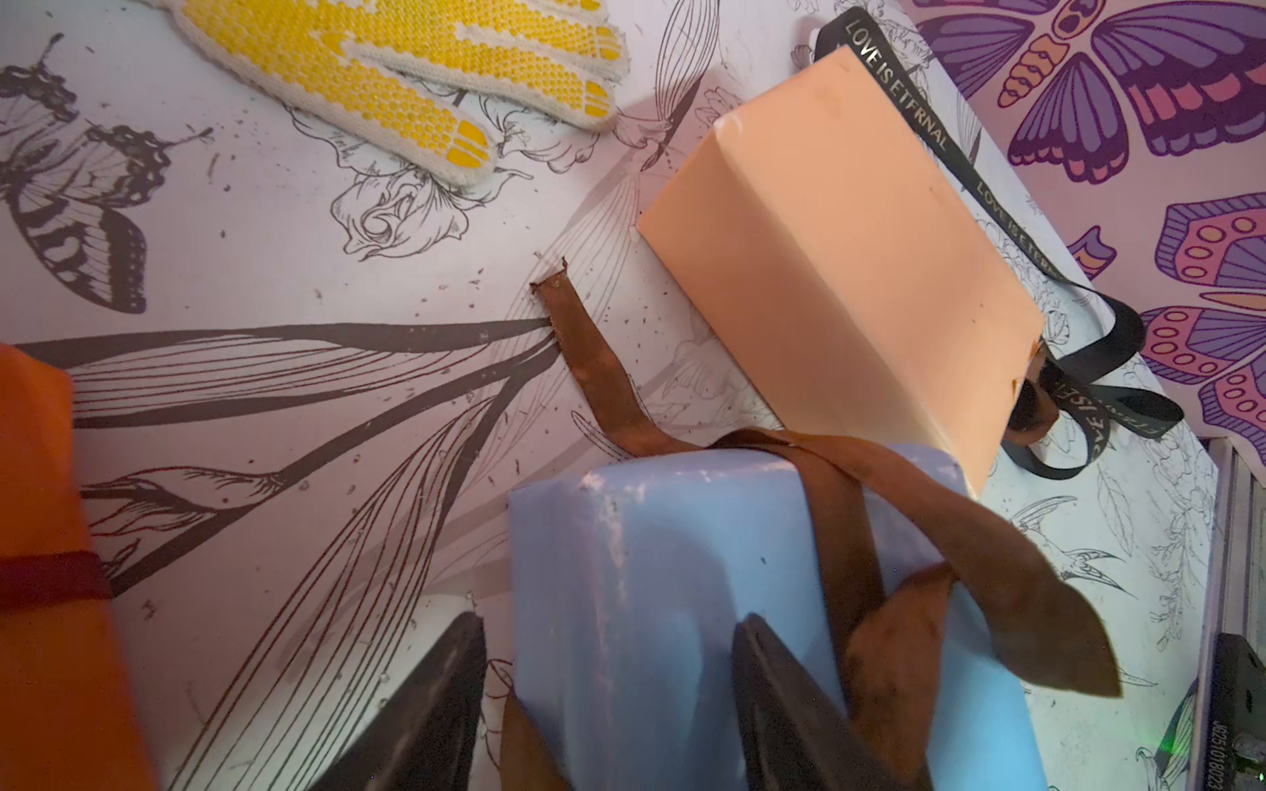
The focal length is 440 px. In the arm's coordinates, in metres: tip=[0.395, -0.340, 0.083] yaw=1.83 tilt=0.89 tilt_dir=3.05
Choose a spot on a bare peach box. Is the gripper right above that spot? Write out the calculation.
Bare peach box: pixel (815, 234)
Spot straight below the gripper: (611, 639)
Error right in the image: about 0.086 m
Error up in the image: about 0.124 m
Image right, in the arm's axes = (cos(yaw), sin(yaw)) = (cos(1.83), sin(1.83)) = (-0.256, 0.967)
Image up, in the arm's axes = (-sin(yaw), cos(yaw)) = (-0.967, -0.256)
Move = error right * image right + error up * image up = 0.086 * (-0.256, 0.967) + 0.124 * (-0.967, -0.256) = (-0.142, 0.051) m
Target = tip + move = (0.395, -0.340) + (-0.142, 0.051) = (0.253, -0.289) m
Length of the move = sqrt((-0.142)^2 + 0.051^2) = 0.151 m
Lined up (within 0.02 m)? 0.151 >= 0.02, so no
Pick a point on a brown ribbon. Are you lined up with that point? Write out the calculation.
Brown ribbon: pixel (991, 545)
Spot straight below the gripper: (611, 639)
Error right in the image: about 0.082 m
Error up in the image: about 0.018 m
Image right, in the arm's axes = (cos(yaw), sin(yaw)) = (cos(1.83), sin(1.83)) = (-0.256, 0.967)
Image up, in the arm's axes = (-sin(yaw), cos(yaw)) = (-0.967, -0.256)
Move = error right * image right + error up * image up = 0.082 * (-0.256, 0.967) + 0.018 * (-0.967, -0.256) = (-0.038, 0.075) m
Target = tip + move = (0.395, -0.340) + (-0.038, 0.075) = (0.357, -0.265) m
Length of the move = sqrt((-0.038)^2 + 0.075^2) = 0.084 m
Lined up (within 0.02 m)? 0.084 >= 0.02, so no
